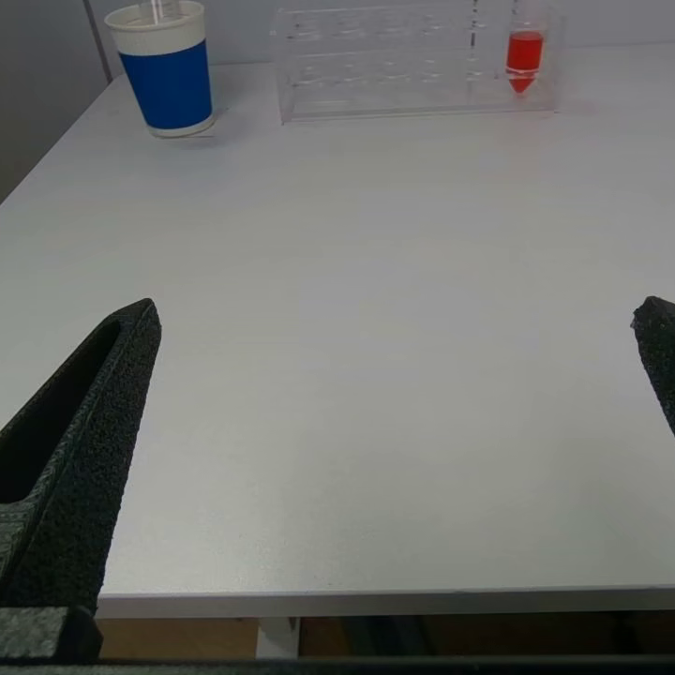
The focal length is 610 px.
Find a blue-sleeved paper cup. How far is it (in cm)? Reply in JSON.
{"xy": [160, 48], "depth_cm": 47.0}
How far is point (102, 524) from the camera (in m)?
0.091
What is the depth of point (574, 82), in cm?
57.4
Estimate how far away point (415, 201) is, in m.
0.419
